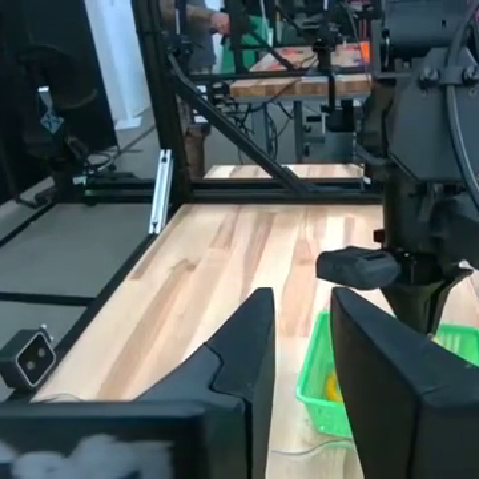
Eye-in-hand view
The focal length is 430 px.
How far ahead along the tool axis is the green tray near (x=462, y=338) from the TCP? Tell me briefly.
24.5 cm from the fingertips.
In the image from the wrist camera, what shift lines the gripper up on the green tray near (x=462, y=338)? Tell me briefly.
The offset is 16.8 cm to the right and 17.3 cm down.
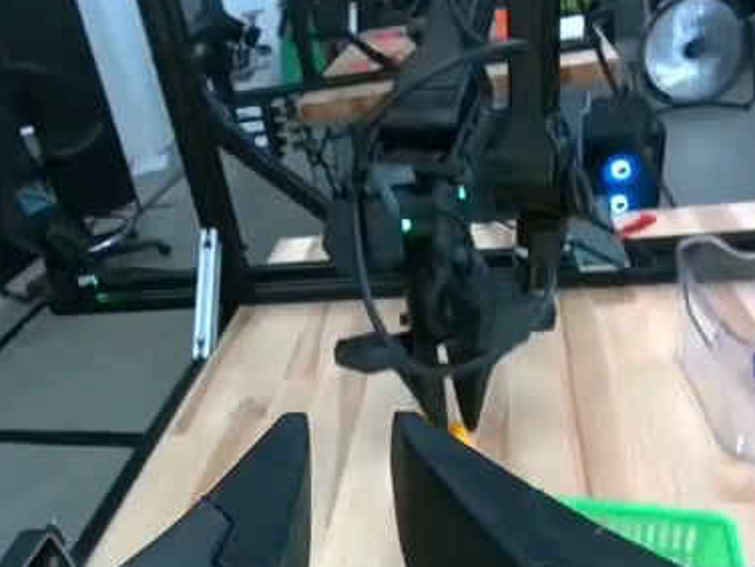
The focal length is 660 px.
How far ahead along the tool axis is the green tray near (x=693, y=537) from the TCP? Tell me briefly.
21.5 cm from the fingertips.
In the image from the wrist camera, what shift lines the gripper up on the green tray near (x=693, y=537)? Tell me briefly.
The offset is 21.7 cm to the right and 18.6 cm down.
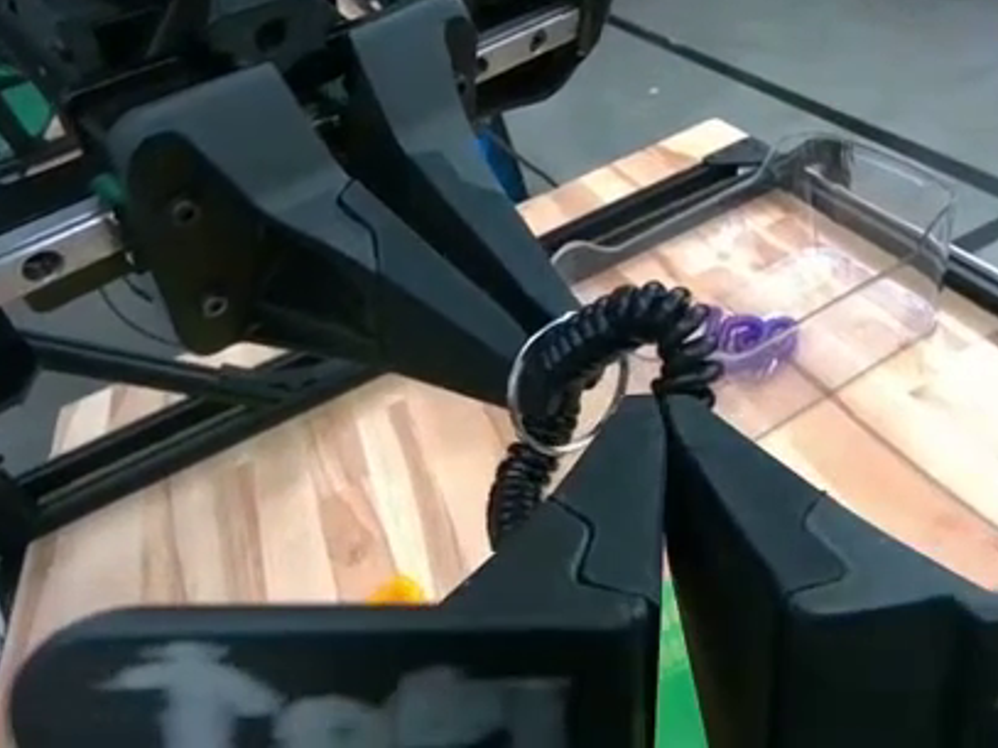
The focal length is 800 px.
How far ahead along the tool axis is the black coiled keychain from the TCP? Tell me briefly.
1.6 cm from the fingertips.
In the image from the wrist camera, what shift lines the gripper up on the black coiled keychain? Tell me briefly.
The offset is 0.3 cm to the left and 1.2 cm up.
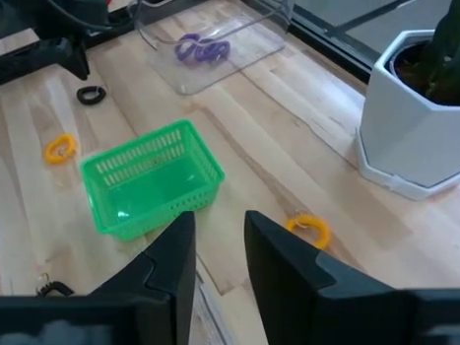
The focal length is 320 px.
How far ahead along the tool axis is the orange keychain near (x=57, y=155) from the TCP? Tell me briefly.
37.4 cm from the fingertips.
